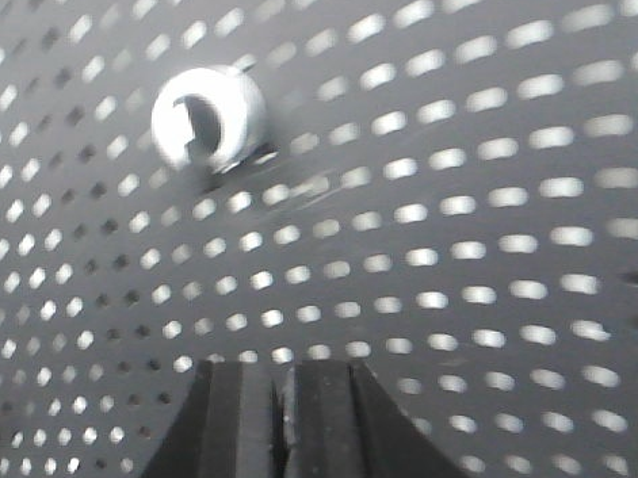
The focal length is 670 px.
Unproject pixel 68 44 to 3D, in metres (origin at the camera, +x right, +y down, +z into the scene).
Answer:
(-0.098, -0.077, 0.259)

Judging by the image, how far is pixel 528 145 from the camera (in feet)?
0.695

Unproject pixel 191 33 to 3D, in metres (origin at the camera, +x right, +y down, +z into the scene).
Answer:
(-0.046, -0.074, 0.239)

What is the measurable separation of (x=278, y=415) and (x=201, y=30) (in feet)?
0.579

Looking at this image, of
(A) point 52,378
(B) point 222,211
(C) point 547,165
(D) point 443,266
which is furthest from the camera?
(A) point 52,378

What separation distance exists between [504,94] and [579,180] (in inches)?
1.37

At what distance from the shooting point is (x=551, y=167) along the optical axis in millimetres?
212

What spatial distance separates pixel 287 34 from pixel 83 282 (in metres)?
0.142

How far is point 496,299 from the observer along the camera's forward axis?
0.752 ft

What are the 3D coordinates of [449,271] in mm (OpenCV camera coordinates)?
(44, 11, 232)

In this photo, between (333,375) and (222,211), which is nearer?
(333,375)

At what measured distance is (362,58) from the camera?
0.222 meters

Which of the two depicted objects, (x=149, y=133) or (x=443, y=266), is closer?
(x=443, y=266)

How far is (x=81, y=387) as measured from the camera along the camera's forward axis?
0.307 metres

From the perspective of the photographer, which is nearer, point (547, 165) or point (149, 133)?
point (547, 165)

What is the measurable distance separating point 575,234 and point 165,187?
0.148 meters

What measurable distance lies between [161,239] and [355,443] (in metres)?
0.193

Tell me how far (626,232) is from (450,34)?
80 mm

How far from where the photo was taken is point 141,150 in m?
0.260

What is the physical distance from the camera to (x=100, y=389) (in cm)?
30.4

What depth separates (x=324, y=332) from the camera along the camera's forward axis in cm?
25.5

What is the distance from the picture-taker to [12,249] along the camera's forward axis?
0.978 ft

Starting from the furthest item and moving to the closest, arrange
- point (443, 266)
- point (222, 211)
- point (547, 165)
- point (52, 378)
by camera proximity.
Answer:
1. point (52, 378)
2. point (222, 211)
3. point (443, 266)
4. point (547, 165)
